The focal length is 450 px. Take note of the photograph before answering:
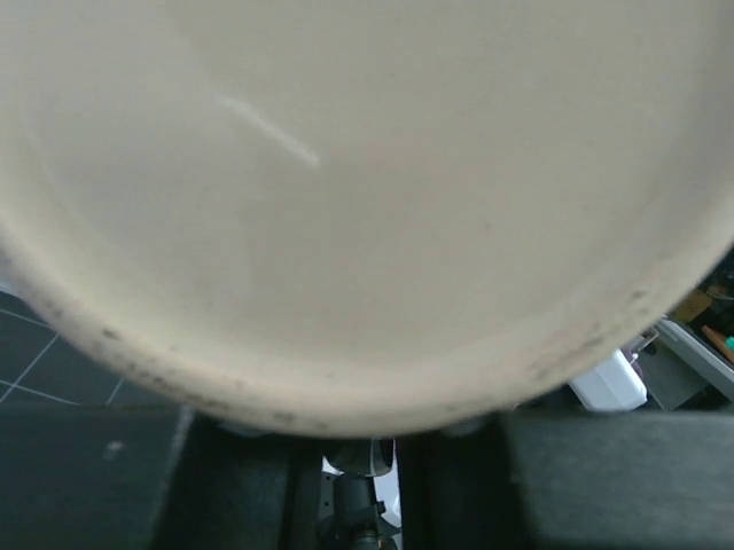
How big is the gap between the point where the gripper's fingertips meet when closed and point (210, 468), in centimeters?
11.8

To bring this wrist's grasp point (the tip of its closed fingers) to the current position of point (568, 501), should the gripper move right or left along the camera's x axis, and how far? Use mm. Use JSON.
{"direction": "right", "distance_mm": 17}

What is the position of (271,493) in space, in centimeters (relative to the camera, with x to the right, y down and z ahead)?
(-1.0, 2.3, 4.7)

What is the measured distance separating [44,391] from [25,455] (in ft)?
2.258

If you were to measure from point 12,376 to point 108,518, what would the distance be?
707mm

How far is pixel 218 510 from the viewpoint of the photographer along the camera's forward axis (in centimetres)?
3.1

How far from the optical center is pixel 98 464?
0.105 ft

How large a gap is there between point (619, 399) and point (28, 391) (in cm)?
68.5

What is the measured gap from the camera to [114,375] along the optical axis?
643mm

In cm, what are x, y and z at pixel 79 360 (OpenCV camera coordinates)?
(-41.1, 11.8, 63.4)

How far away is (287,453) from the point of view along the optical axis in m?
0.045

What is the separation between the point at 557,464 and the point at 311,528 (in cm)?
4.9

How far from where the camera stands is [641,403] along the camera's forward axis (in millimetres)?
425

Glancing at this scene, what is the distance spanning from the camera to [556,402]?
49.7 centimetres

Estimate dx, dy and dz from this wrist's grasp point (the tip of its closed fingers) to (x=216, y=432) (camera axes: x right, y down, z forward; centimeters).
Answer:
(-0.8, -0.7, -11.5)

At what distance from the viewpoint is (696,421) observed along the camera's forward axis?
0.116ft

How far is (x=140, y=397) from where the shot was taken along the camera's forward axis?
64.0cm

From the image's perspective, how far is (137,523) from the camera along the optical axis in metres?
0.030

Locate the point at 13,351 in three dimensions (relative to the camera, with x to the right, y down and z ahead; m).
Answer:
(-0.476, 0.099, 0.596)
